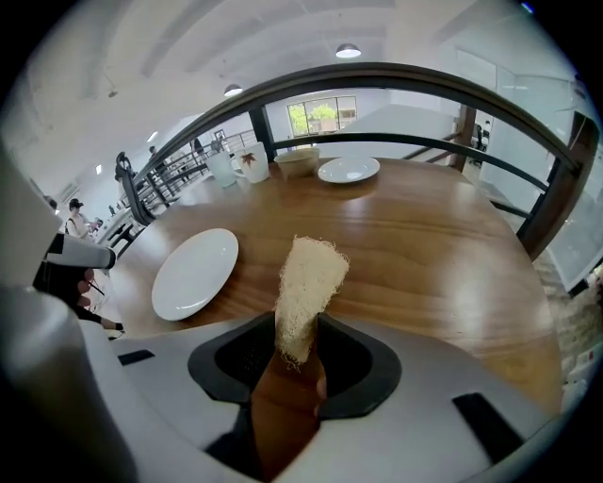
the pale loofah sponge at (309,284) to the plate at (194,272) straight line: 169 millimetres
distance the point at (252,221) to the point at (220,200): 182 millimetres
the point at (425,270) distance from the point at (253,224): 234 millimetres
est. distance the point at (332,291) to the point at (229,305): 105 millimetres
the plate at (194,272) camera range: 171 millimetres
the point at (253,224) behind the pale loofah sponge at (309,284) (depth): 119 millimetres
the point at (252,221)-the point at (425,270) closer to camera: The point at (425,270)
the point at (316,164) z-depth: 307 millimetres
